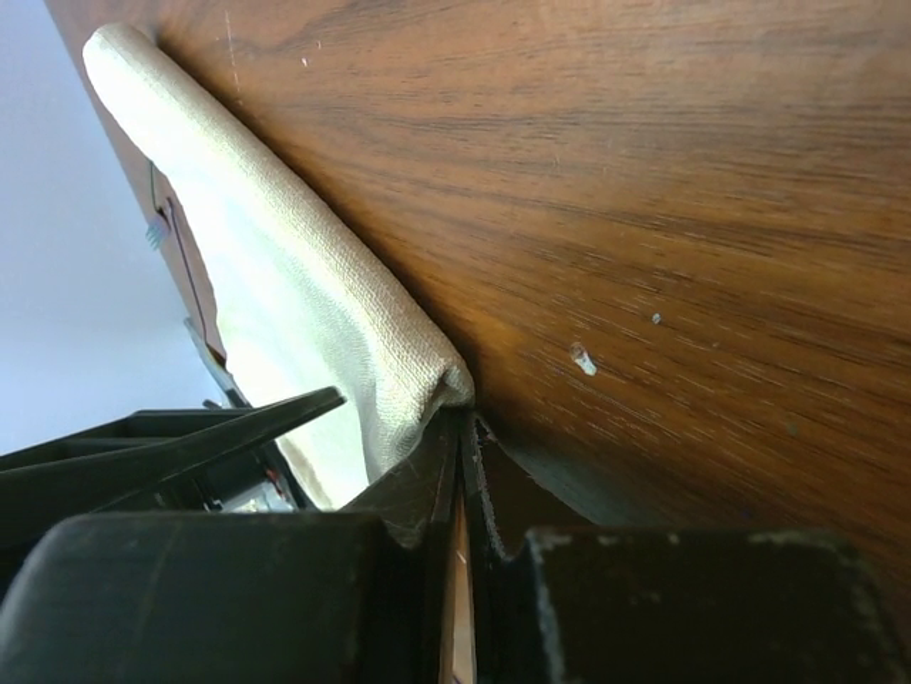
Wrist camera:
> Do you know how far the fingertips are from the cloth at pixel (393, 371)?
about 2.6 cm
